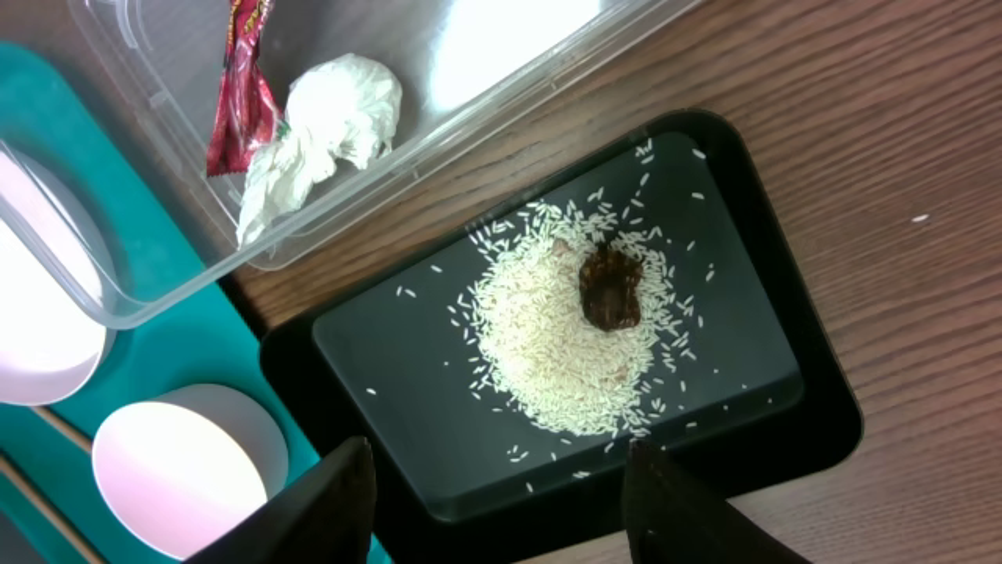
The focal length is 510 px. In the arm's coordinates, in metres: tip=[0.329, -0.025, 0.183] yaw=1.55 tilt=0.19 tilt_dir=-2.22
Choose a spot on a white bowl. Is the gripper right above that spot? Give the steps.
White bowl: pixel (190, 456)
Going straight down, the gripper lands at: (554, 238)
Error right in the image ≈ -0.216 m
Error up in the image ≈ -0.139 m
Image right, in the arm's axes = (cos(yaw), sin(yaw)) = (cos(1.55), sin(1.55)) = (0.021, 1.000)
Image up, in the arm's axes = (-sin(yaw), cos(yaw)) = (-1.000, 0.021)
Move = error right × image right + error up × image up = -0.216 × (0.021, 1.000) + (-0.139) × (-1.000, 0.021) = (0.134, -0.219) m
Goal = tip + move = (0.329, -0.025) + (0.134, -0.219) = (0.463, -0.244) m
Length of the move = √(0.134² + (-0.219)²) = 0.257 m
Lined up (within 0.02 m)? 0.257 ≥ 0.02, so no
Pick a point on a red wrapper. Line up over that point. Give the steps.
Red wrapper: pixel (248, 115)
Going straight down, the gripper lands at: (554, 238)
Error right in the image ≈ -0.153 m
Error up in the image ≈ 0.062 m
Image right, in the arm's axes = (cos(yaw), sin(yaw)) = (cos(1.55), sin(1.55)) = (0.021, 1.000)
Image up, in the arm's axes = (-sin(yaw), cos(yaw)) = (-1.000, 0.021)
Move = error right × image right + error up × image up = -0.153 × (0.021, 1.000) + 0.062 × (-1.000, 0.021) = (-0.065, -0.152) m
Goal = tip + move = (0.329, -0.025) + (-0.065, -0.152) = (0.264, -0.177) m
Length of the move = √((-0.065)² + (-0.152)²) = 0.165 m
Lined up before moving (within 0.02 m)? 0.165 ≥ 0.02, so no
